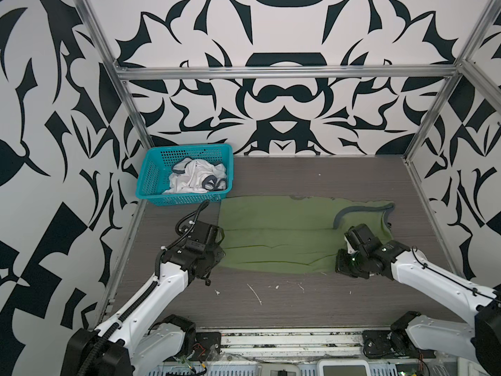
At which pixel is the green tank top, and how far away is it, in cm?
(271, 234), 96.2 cm
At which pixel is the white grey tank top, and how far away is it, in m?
(188, 175), 1.035 m
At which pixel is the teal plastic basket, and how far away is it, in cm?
(177, 175), 107.7 cm
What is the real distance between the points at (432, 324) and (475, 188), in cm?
51.5
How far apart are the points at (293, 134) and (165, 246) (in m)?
0.75
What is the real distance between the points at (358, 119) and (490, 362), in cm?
91.0
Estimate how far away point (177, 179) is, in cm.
104.9
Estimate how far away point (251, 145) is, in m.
1.24
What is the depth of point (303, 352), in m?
0.75
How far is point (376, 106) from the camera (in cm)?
108.8
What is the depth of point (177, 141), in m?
1.21
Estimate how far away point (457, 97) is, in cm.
99.8
